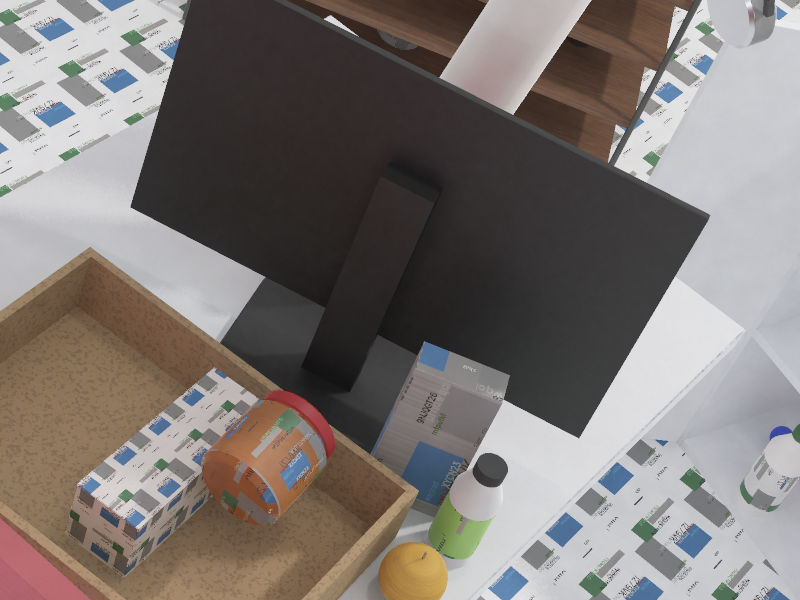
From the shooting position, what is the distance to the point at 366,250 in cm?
180.2

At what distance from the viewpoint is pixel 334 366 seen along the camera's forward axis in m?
1.909

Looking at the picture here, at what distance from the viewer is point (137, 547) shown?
167.5 centimetres

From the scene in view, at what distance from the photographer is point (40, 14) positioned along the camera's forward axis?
331.8cm

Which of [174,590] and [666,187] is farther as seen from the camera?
[666,187]

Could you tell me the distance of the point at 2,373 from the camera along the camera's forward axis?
1.812 m

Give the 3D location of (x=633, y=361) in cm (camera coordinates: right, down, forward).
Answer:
(25.5, 6.7, 209.9)

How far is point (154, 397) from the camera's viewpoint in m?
1.850

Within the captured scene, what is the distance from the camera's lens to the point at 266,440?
1.673 meters

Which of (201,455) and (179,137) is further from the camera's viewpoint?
(179,137)

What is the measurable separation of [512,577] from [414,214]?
3.769 ft

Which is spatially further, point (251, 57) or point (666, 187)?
point (666, 187)

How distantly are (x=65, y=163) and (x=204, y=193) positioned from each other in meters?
0.239

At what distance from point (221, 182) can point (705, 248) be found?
1.084 meters

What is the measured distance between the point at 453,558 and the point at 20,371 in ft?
1.465

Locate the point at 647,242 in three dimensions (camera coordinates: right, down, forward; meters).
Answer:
(0.221, -0.051, 1.715)

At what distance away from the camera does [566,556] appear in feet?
9.341
